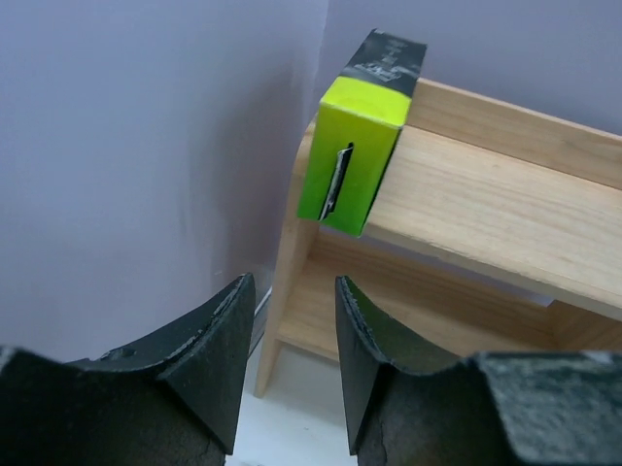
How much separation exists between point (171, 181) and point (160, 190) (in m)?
0.013

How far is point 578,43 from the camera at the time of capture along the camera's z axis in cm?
38.9

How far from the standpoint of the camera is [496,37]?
1.349ft

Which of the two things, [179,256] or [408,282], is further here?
[408,282]

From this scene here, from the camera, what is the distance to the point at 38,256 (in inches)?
8.13

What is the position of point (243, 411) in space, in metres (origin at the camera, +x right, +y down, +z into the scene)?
(-0.104, 0.277, 0.606)

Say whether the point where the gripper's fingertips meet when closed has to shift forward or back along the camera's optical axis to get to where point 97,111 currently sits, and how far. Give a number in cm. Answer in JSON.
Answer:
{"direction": "forward", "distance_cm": 5.7}

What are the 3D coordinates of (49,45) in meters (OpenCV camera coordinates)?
(-0.116, -0.086, 0.168)

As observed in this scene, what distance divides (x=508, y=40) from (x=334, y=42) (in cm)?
19.5

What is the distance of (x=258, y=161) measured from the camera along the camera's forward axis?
0.443 meters

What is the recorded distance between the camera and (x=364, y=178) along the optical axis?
255 mm

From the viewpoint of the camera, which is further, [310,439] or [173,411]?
[310,439]

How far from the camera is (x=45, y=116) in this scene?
17.9 cm

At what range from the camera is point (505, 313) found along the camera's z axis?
0.558 meters

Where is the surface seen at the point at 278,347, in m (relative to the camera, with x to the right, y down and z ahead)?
(-0.045, 0.163, 0.569)

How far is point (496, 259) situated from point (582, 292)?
0.071 m

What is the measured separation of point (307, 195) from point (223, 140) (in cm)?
11.7

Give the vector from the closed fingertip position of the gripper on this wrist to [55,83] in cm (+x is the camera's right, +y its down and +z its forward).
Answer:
(-11.4, -9.0, 2.9)

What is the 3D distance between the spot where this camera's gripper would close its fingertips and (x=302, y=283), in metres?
0.383

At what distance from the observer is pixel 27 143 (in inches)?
6.95

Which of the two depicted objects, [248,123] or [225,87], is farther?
[248,123]

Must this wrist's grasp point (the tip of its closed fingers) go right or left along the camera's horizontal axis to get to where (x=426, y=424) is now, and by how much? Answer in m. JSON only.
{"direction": "right", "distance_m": 0.020}

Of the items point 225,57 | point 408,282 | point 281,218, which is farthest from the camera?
point 281,218

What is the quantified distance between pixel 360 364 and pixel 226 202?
35.2 centimetres

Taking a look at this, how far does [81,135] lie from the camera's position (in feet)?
0.665

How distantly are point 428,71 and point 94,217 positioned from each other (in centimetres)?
40.1

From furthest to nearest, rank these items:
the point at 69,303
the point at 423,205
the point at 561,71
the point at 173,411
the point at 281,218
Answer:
the point at 281,218 > the point at 561,71 > the point at 423,205 > the point at 69,303 > the point at 173,411
